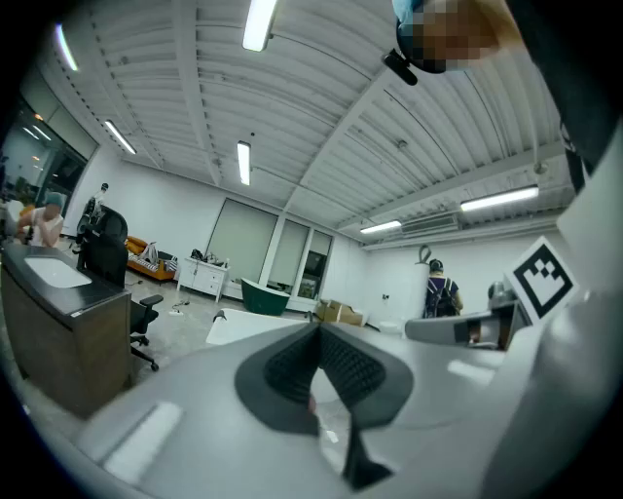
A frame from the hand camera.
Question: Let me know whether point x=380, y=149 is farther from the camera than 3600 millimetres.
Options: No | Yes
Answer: No

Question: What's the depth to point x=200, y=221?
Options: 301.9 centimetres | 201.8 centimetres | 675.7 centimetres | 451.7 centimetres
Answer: 301.9 centimetres

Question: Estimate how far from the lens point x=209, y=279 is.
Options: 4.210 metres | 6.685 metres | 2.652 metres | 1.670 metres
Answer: 2.652 metres

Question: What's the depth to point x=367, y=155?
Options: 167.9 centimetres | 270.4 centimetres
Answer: 167.9 centimetres

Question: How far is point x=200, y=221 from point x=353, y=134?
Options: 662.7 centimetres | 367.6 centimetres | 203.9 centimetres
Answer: 367.6 centimetres

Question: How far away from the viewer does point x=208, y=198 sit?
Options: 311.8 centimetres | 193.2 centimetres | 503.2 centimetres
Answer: 311.8 centimetres

